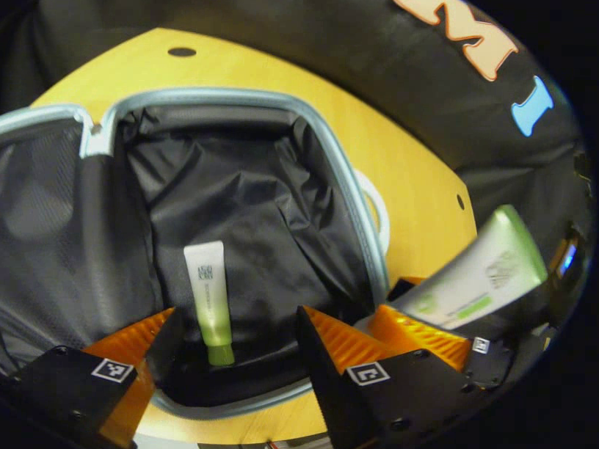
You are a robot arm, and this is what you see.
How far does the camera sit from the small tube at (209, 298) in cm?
16.3 centimeters

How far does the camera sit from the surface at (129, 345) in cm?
7.4 centimeters

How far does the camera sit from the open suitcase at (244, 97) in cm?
19.1 centimeters

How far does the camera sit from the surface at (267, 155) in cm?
24.8 centimeters

